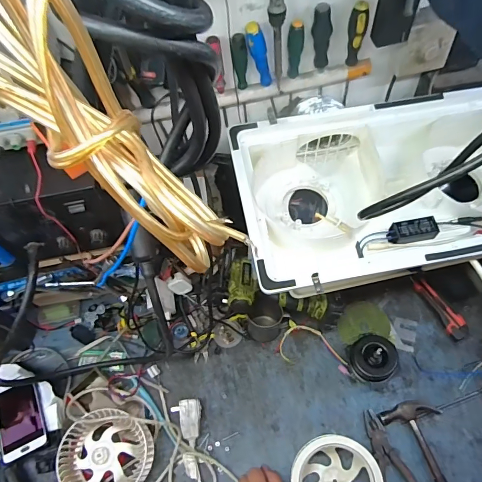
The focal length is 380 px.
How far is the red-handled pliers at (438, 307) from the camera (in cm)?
77.6
